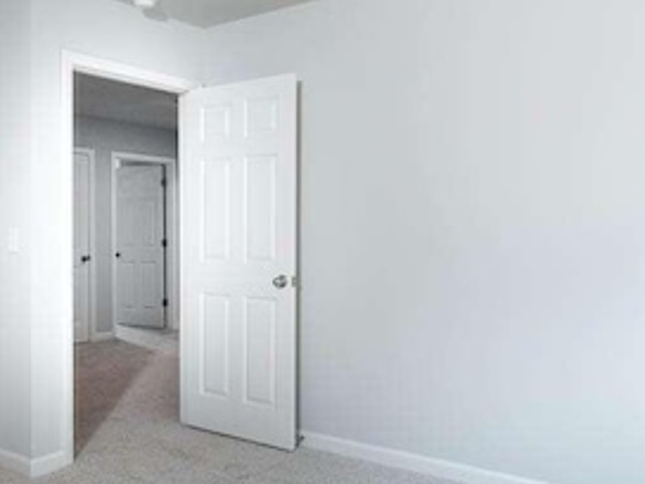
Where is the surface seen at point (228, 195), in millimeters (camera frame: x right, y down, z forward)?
(-537, -268, 4036)

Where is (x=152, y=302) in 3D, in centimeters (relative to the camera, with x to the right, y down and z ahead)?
(-198, 70, 822)

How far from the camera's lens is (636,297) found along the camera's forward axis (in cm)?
277

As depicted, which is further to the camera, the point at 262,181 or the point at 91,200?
the point at 91,200

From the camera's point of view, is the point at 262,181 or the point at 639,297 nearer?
the point at 639,297

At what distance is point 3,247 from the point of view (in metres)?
3.54

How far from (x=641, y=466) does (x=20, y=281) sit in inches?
115

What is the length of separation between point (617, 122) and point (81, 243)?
5866mm

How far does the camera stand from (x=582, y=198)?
290 centimetres

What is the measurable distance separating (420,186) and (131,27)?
1.84m

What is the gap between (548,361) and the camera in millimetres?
3000

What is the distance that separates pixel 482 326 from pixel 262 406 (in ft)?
4.46

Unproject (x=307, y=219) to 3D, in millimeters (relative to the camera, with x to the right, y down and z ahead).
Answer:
(-82, -125, 3841)

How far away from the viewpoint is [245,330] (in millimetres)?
3960

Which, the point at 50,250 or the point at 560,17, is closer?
the point at 560,17

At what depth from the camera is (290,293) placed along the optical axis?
12.4 feet

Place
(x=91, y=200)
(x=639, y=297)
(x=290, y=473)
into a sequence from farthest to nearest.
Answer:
(x=91, y=200), (x=290, y=473), (x=639, y=297)

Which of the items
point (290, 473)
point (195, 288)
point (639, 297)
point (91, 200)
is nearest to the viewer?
point (639, 297)

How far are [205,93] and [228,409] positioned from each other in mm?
1831

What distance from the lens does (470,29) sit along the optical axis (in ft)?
10.5

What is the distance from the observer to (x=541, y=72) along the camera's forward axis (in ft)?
9.83

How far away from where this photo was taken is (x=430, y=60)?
3336mm

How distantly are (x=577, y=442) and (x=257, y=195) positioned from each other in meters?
2.06
